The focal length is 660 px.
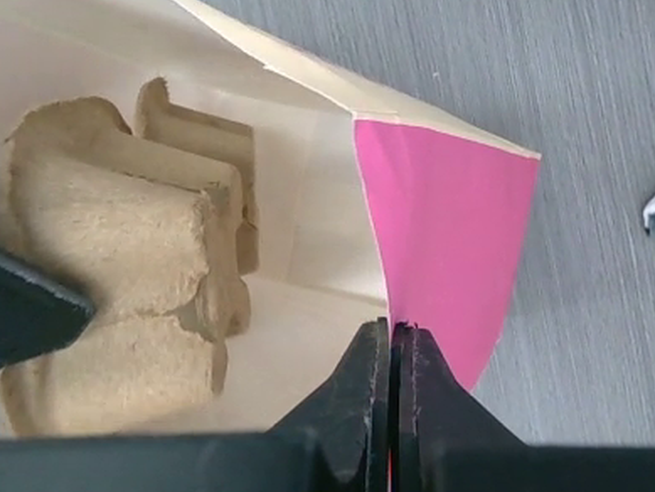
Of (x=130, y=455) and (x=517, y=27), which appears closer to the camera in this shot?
(x=130, y=455)

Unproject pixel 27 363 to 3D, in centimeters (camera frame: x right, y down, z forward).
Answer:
(-7.9, 3.1, 18.4)

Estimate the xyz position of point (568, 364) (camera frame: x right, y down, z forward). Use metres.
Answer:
(0.163, 0.081, 0.429)

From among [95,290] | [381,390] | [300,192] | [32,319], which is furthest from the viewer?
[300,192]

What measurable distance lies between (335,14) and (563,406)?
0.300m

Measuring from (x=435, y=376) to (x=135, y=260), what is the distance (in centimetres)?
10.5

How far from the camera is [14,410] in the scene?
18.7 cm

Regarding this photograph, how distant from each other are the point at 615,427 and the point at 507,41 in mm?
269

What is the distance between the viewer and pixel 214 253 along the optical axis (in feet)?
0.631

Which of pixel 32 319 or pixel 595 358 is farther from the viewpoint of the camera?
pixel 595 358

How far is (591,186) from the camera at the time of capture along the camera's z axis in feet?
1.366

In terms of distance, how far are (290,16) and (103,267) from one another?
289mm

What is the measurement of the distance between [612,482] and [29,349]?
0.518ft

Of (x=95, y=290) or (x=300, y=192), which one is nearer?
(x=95, y=290)

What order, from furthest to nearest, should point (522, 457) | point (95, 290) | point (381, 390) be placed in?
point (95, 290) > point (381, 390) > point (522, 457)

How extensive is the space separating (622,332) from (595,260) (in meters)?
0.054

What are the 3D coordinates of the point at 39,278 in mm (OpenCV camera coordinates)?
(-66, 8, 162)

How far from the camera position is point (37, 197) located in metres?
0.185

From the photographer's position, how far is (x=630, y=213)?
415 millimetres

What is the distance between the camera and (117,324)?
0.602ft

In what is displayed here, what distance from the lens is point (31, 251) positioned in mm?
183

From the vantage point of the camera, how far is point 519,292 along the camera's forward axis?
1.403ft

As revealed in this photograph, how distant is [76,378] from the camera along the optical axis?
184mm
